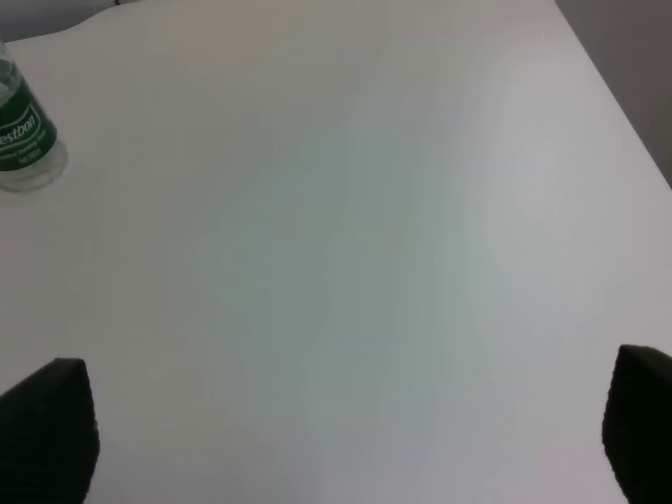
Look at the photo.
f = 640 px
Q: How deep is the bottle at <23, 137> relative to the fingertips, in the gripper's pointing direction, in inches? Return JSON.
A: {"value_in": 11.1}
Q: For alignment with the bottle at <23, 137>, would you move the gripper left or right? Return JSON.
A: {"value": "left"}
